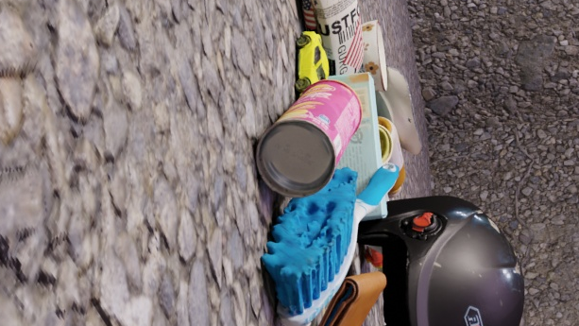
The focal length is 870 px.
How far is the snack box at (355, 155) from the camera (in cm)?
102.6
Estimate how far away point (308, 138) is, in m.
0.793
